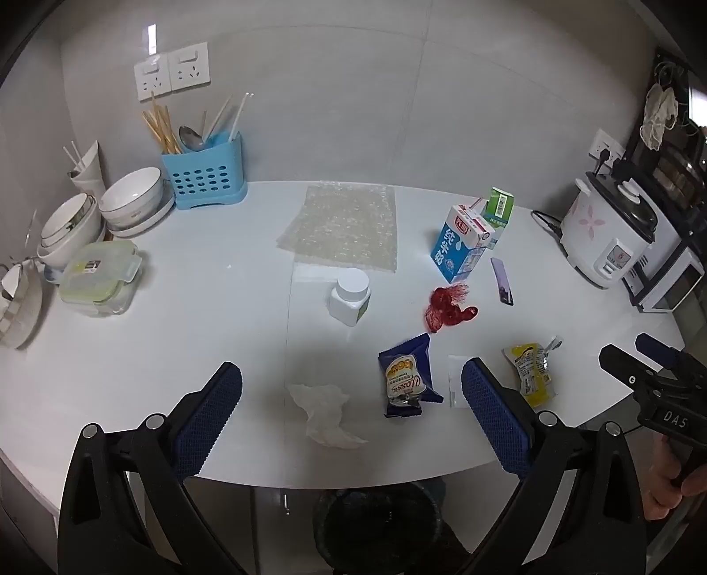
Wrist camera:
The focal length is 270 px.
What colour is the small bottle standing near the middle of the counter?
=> White
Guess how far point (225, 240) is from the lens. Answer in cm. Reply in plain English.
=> From the viewpoint of this photo, point (225, 240) is 42.7 cm away.
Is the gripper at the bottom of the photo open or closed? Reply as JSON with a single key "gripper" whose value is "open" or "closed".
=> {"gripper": "open"}
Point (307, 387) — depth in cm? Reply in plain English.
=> The camera sees point (307, 387) at a depth of 29.7 cm.
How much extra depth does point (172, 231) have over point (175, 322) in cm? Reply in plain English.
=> From the camera, point (172, 231) is more distant than point (175, 322) by 10.7 cm.
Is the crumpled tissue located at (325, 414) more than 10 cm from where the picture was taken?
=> yes
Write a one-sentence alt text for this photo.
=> A robot gripper reaches over a white counter scattered with packaging and a tissue, with dishes on the left and a rice cooker on the right.
